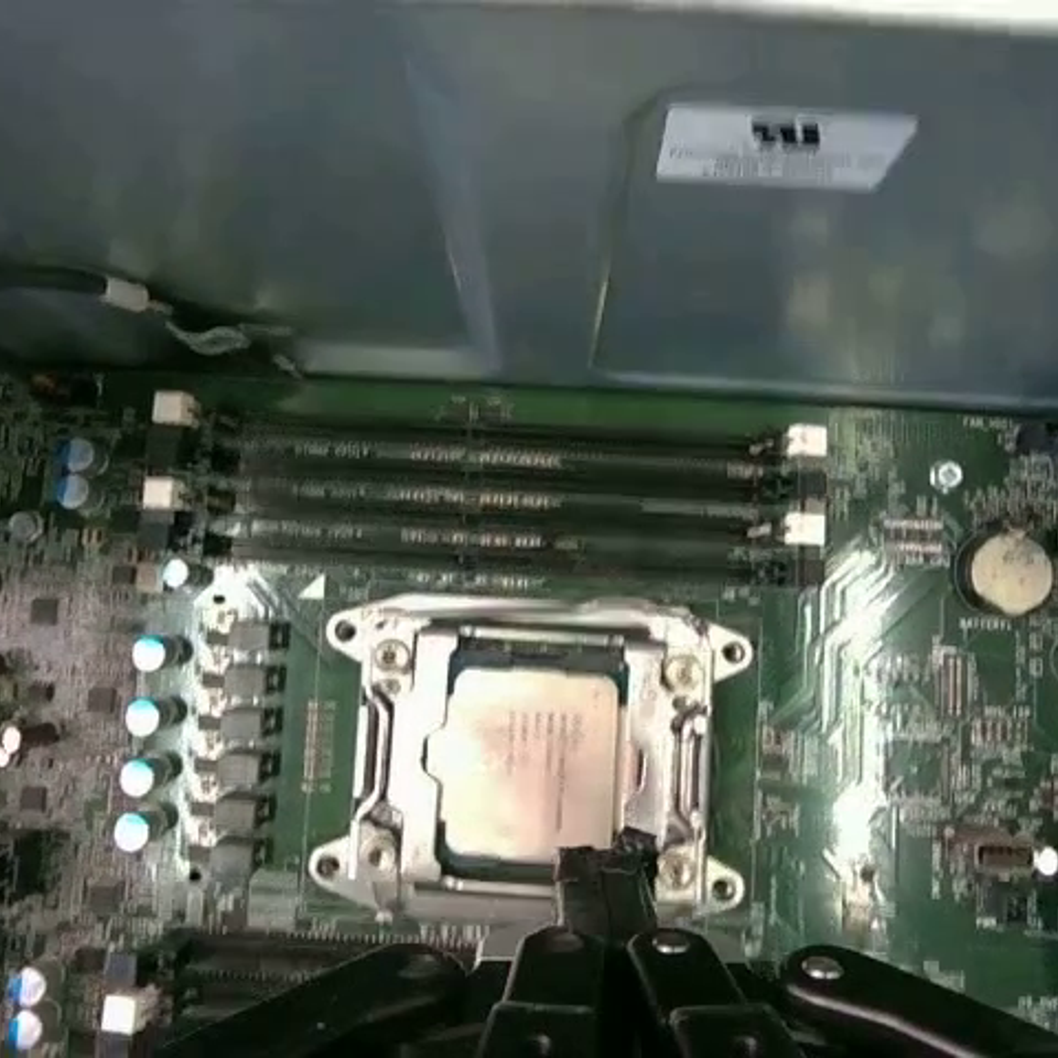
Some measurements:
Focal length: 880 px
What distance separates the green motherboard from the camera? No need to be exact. 8 inches
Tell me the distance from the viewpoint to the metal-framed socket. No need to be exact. 8 inches
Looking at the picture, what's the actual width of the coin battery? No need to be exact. 1 inch
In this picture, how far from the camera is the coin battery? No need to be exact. 8 inches
